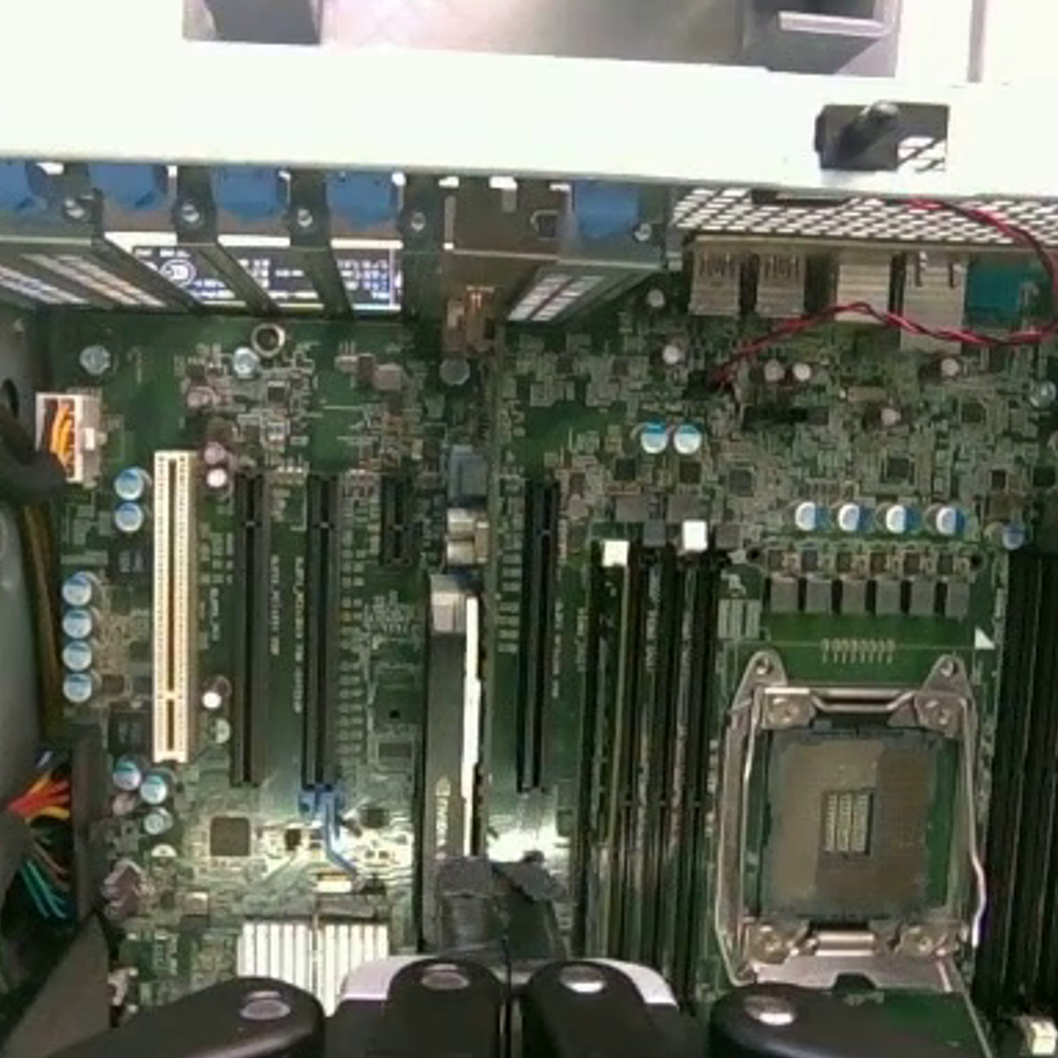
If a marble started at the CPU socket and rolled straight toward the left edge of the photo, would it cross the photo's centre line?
Yes
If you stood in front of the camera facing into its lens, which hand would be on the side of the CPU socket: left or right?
Left
